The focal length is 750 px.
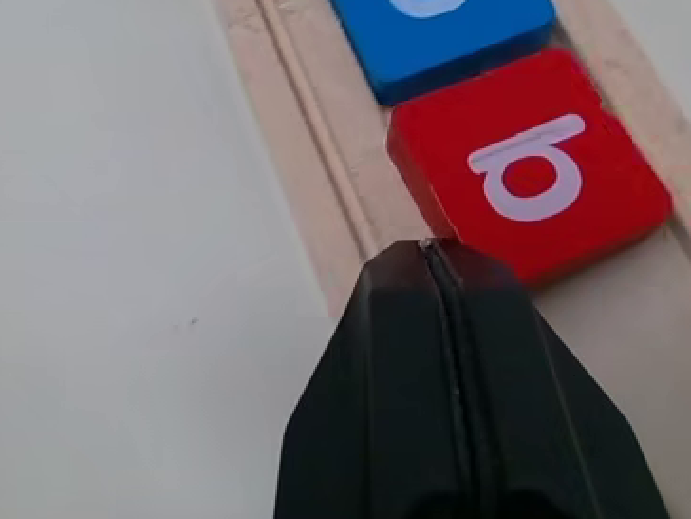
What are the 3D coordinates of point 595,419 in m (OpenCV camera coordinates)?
(0.022, 0.014, 0.069)

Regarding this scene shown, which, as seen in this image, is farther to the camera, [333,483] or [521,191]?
[521,191]

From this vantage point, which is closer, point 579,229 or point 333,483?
point 333,483

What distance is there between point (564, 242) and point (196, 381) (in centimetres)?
5.7

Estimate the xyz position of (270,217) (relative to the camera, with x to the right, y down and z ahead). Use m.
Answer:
(-0.012, -0.007, 0.119)

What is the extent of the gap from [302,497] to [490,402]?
0.018 m

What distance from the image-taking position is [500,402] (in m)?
0.065

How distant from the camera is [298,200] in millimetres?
114

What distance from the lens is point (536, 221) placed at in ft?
0.336

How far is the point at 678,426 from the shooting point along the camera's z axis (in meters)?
0.100

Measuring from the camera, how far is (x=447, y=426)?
0.209 feet

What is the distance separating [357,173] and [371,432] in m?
0.056

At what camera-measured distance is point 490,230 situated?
103 mm

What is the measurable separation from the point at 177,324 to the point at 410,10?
6.0 cm

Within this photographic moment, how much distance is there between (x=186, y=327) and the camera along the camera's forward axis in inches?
4.54

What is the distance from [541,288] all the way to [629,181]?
19 millimetres

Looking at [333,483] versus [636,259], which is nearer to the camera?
[333,483]

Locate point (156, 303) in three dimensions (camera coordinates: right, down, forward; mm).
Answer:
(-29, 7, 117)

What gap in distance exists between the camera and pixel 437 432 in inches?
2.49

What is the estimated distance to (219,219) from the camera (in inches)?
4.69

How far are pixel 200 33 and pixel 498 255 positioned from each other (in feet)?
0.219
